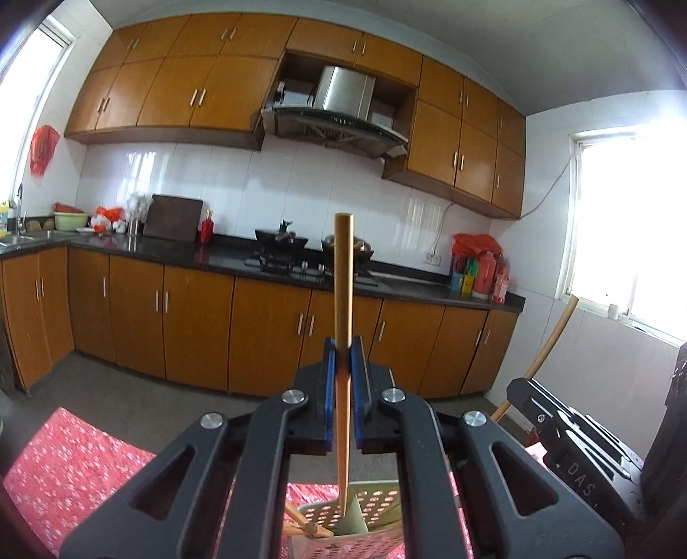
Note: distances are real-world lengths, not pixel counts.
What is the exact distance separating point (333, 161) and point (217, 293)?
1173mm

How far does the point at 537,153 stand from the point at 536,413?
2.34 meters

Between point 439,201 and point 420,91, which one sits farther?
point 439,201

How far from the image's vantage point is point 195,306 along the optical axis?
1.15 m

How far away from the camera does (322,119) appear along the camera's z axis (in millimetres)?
1228

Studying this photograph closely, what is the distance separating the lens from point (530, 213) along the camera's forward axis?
5.408 feet

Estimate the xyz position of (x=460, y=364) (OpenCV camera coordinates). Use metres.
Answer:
(0.802, 0.570, 1.607)

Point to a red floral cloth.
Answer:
(72,456)

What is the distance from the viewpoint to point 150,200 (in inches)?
54.93

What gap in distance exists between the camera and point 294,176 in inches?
65.85

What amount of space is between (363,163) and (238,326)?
1.36m

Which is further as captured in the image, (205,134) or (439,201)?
(439,201)

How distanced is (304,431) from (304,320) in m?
1.25

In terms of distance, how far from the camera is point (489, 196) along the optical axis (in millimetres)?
1639

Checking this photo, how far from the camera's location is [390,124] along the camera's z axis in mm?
1737

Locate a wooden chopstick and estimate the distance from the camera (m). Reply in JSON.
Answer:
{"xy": [344, 274], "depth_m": 0.096}

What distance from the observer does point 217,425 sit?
0.207 ft

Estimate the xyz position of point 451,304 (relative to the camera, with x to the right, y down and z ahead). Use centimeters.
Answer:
(65.1, 14.1, 147.7)

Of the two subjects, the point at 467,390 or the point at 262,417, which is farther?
the point at 467,390

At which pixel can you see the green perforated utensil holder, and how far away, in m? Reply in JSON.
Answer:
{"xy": [378, 507], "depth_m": 0.223}
